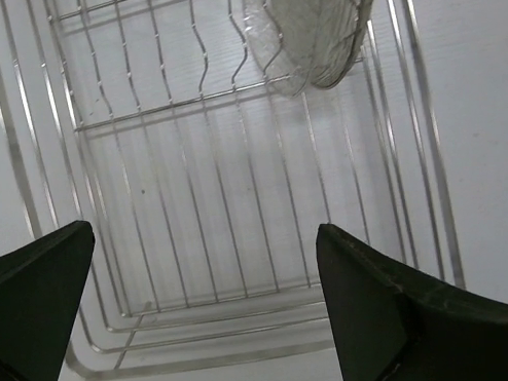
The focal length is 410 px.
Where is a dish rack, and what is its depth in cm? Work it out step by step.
Location: (205, 177)
Endpoints: (14, 167), (427, 87)
Apparent size = √((427 − 14)² + (167 − 87)²) = 421 px
Real size ≈ 42.3 cm
Distance from the camera = focal length × real size / apparent size = 410 × 42.3 / 421 = 41.2 cm
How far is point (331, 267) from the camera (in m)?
0.129
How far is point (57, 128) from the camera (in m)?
0.421
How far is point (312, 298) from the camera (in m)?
0.402
